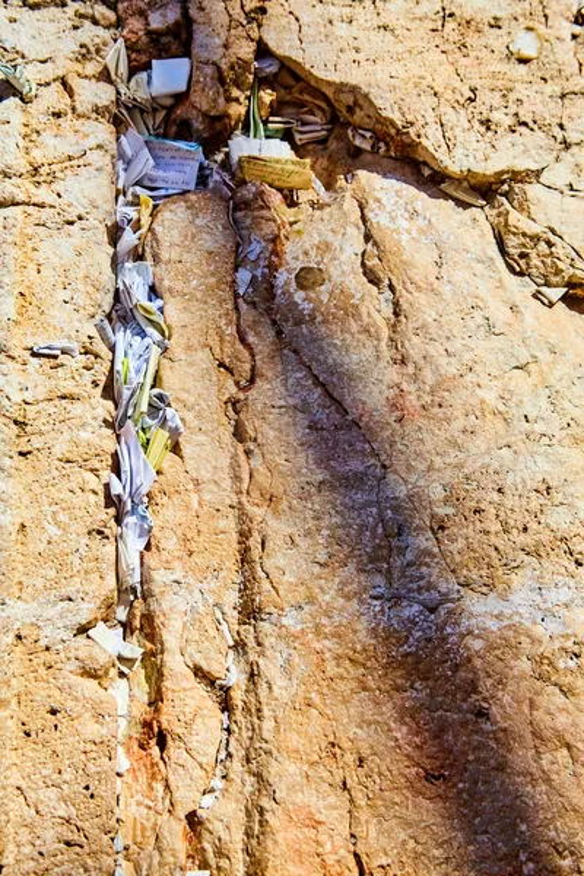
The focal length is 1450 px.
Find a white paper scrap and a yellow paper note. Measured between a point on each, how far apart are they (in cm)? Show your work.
White paper scrap: at (257, 149), depth ≈ 127.9 cm
Yellow paper note: at (276, 171), depth ≈ 126.9 cm
Offset in the image plane ≈ 2.7 cm
Depth offset = 127.9 - 126.9 = 1.0 cm
Distance = √(offset in the image plane² + depth offset²) = √(2.7² + 1.0²) = 2.9 cm
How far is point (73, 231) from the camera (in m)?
1.208
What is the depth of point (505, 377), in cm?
119.9
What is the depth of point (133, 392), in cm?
118.1
